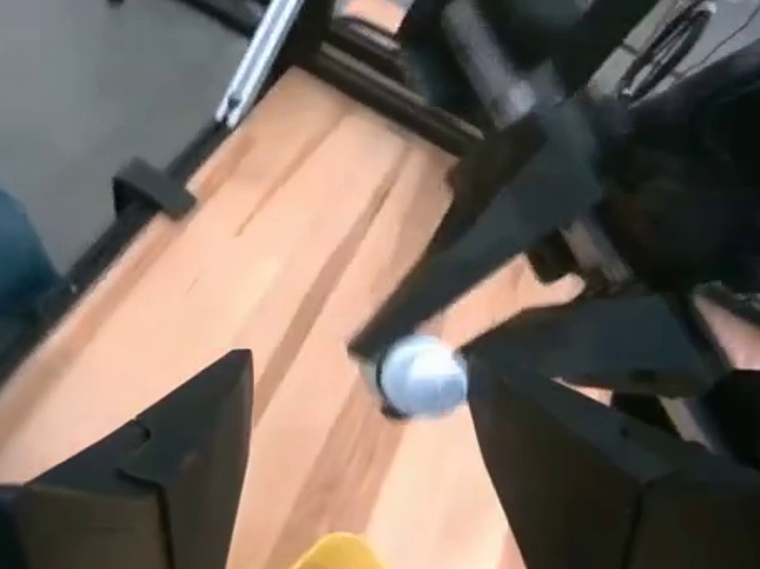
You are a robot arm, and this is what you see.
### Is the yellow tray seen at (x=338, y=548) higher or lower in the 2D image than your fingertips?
lower

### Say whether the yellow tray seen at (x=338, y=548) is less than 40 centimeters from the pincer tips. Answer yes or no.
yes

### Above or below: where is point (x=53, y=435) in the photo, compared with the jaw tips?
below

